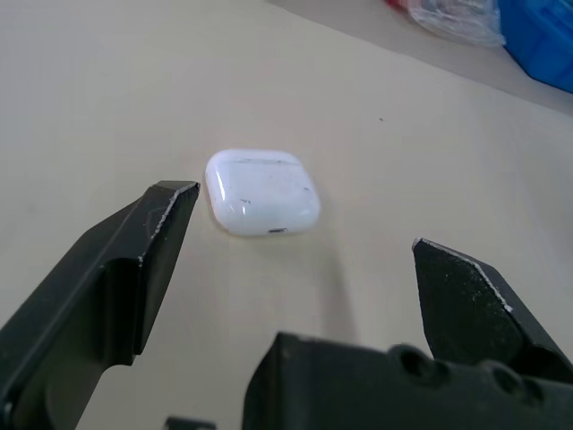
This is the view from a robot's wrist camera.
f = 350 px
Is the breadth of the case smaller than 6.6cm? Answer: yes
